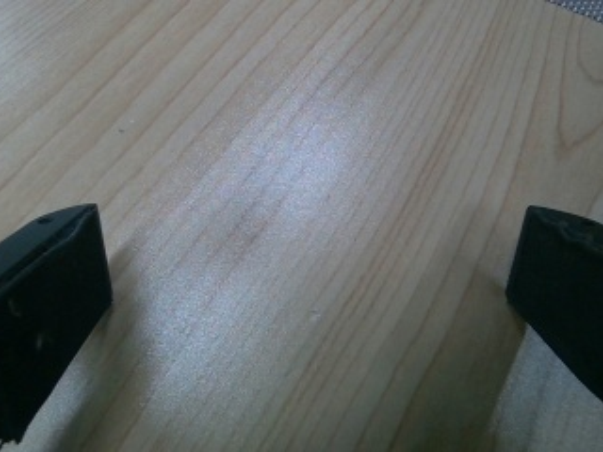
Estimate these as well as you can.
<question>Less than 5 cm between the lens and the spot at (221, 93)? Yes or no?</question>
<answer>no</answer>
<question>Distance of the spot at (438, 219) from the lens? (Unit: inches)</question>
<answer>The spot at (438, 219) sits about 4.2 in away.</answer>
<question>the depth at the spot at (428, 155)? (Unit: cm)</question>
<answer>About 11.3 cm from the camera.</answer>
